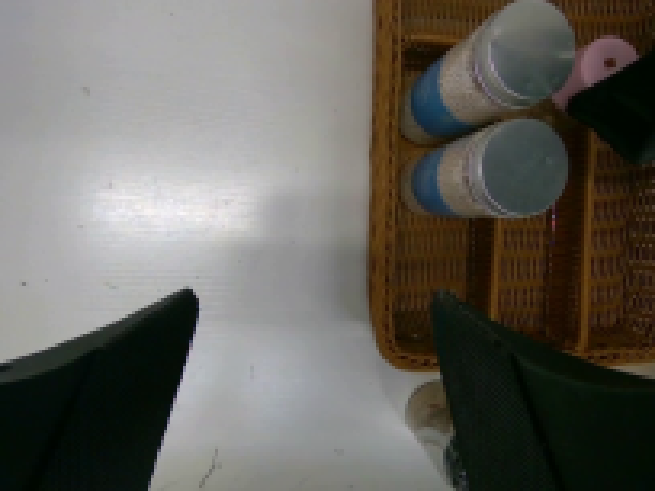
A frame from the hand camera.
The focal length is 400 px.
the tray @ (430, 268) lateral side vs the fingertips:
Right.
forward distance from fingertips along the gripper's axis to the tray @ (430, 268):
0.150m.
